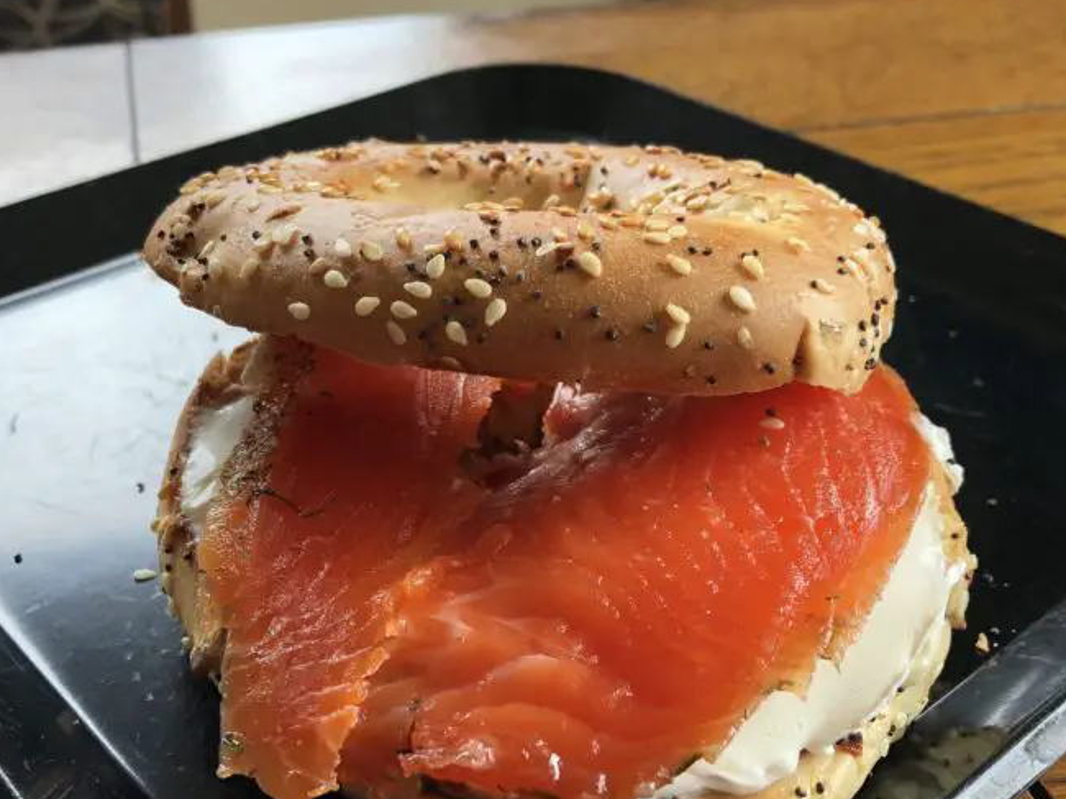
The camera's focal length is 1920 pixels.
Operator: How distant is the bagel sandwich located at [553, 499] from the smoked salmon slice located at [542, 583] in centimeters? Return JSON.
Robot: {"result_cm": 1.5}
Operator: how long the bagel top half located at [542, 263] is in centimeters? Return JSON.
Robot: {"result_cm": 10.3}
